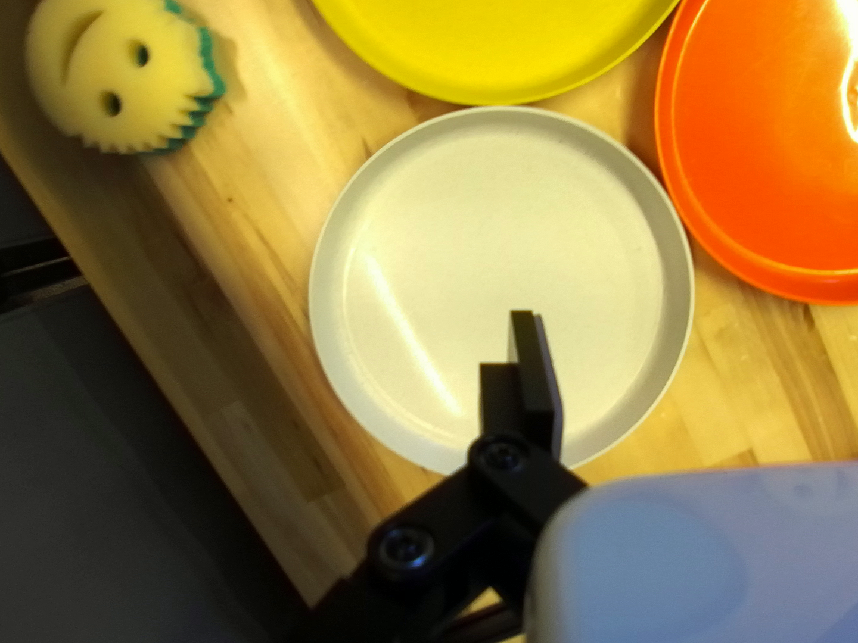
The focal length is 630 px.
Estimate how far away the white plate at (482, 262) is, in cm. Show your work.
True span ≈ 25.2 cm
Edges: (308, 299), (693, 278)
Span in the image = √((693 - 308)² + (299 - 278)²) = 386 px
Depth = focal length × true span / span in the image = 630 × 25.2 / 386 = 41.1 cm
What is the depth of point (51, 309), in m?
0.545
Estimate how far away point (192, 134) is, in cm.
41.4
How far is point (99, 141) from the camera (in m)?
0.387
